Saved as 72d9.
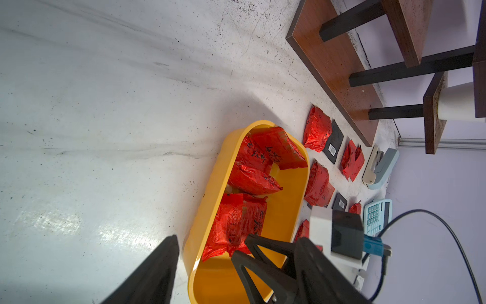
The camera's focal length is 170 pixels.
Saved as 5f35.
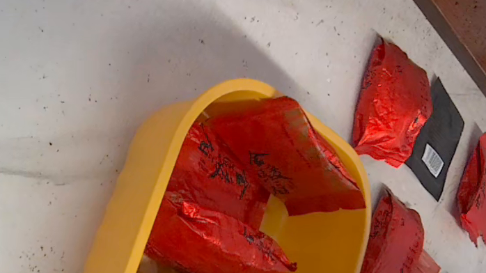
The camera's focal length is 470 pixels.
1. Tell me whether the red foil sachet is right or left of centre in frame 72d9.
Right.
